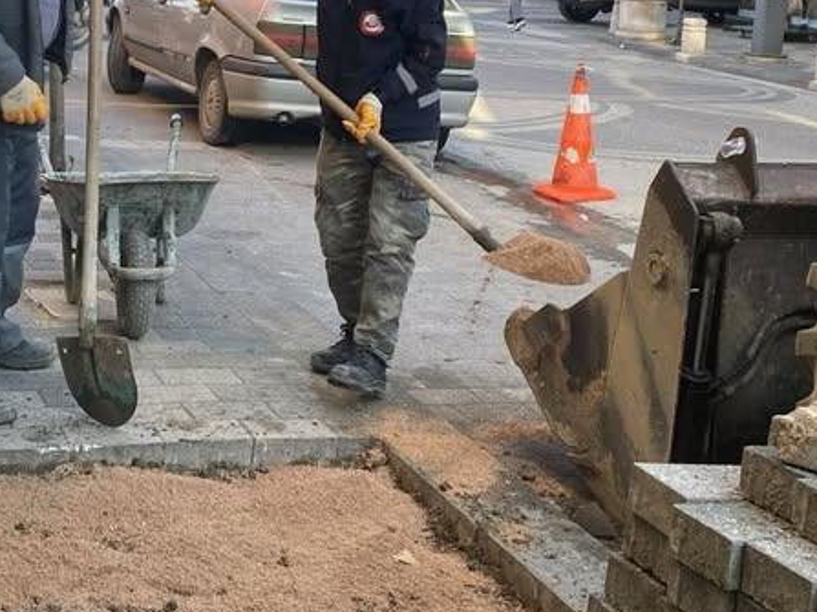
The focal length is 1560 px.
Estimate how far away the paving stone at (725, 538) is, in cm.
264.6
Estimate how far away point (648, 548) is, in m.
2.877
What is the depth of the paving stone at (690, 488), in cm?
287.1
